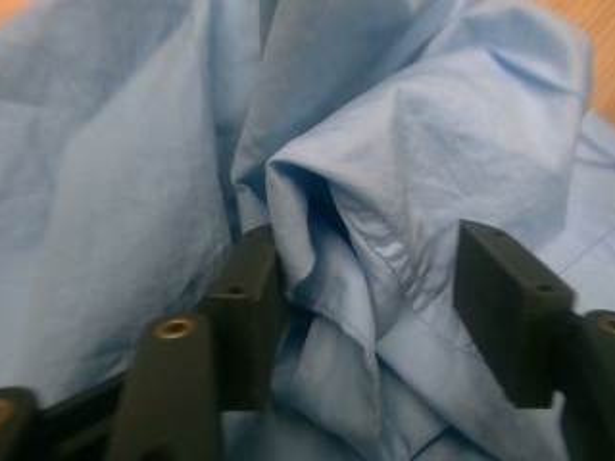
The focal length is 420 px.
what depth is the point at <541, 200> at
99mm
Which is further into the scene, the point at <319, 204> or the point at <239, 89>?
The point at <239, 89>
For this image, determine the depth of the point at <496, 145>.
94mm
